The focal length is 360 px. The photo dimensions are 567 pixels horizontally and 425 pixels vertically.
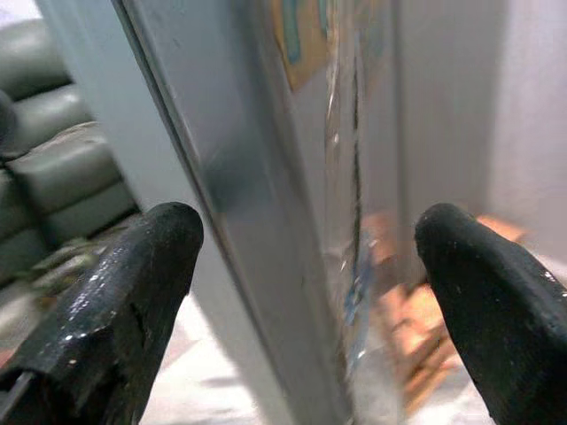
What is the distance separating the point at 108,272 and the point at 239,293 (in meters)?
0.067

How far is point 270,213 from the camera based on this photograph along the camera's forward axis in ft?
0.340

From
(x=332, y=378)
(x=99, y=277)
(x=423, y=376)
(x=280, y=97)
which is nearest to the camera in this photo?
(x=99, y=277)

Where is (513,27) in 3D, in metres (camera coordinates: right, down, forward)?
(0.453, -0.356, 0.683)

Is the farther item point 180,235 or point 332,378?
point 332,378

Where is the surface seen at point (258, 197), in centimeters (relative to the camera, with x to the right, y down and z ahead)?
(-0.7, -0.3, 10.1)

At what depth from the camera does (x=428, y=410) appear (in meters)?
0.765

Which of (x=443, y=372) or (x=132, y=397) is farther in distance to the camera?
(x=443, y=372)

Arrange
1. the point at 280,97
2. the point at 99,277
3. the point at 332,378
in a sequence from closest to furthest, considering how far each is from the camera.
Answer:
1. the point at 99,277
2. the point at 280,97
3. the point at 332,378

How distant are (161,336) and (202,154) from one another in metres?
0.048

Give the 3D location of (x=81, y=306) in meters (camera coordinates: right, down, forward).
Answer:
(-0.032, 0.016, 0.057)

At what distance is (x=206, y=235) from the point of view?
0.112 metres

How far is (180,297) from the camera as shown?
8.8 centimetres

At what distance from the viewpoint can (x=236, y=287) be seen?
124 millimetres

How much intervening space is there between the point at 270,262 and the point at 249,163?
0.118ft

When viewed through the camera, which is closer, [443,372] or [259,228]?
[259,228]

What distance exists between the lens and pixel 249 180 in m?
0.098

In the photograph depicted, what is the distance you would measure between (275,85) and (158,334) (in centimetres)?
6.3

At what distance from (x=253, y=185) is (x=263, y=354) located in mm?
84

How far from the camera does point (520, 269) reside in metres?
0.065

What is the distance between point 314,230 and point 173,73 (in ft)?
0.208

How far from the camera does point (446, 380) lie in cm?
80.2

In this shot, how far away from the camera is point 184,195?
0.113m
